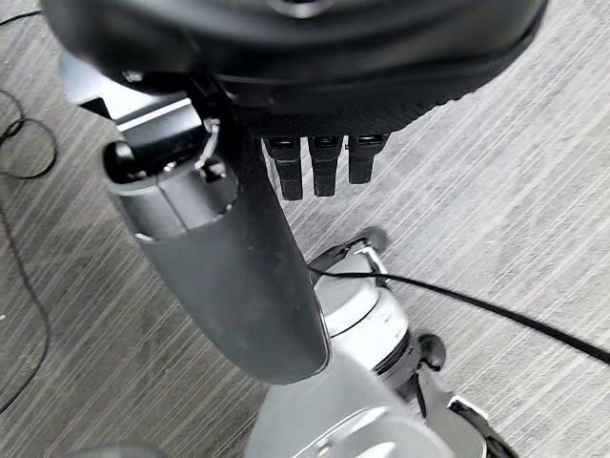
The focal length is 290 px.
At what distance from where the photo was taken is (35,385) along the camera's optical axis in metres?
0.70

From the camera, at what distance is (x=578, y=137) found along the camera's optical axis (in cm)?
52.4

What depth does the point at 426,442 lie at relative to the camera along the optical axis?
16.4 centimetres

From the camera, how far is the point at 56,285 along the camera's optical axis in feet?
2.23

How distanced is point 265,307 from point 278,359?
23mm

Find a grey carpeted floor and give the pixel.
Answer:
(534,210)

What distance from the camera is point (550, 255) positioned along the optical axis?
544 millimetres

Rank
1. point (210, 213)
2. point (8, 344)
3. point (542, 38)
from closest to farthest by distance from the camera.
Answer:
point (210, 213) → point (542, 38) → point (8, 344)

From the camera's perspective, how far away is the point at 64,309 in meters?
0.68

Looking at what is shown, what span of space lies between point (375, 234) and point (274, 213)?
1.728ft

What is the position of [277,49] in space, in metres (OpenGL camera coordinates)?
(-0.004, 0.032, -0.048)

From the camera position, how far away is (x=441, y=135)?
21.95 inches

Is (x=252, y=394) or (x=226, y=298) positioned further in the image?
(x=252, y=394)

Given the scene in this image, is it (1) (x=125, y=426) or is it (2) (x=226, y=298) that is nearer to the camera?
(2) (x=226, y=298)

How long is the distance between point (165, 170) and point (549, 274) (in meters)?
0.70

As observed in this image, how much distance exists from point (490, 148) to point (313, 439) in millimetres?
591

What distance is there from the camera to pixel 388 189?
22.56 inches

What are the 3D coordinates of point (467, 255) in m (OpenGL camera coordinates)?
(0.320, -0.034, -0.562)
